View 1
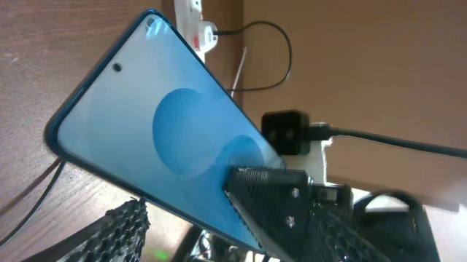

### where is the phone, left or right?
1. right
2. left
2

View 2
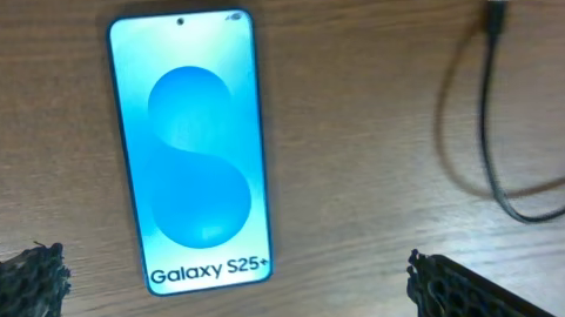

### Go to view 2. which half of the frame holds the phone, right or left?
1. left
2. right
1

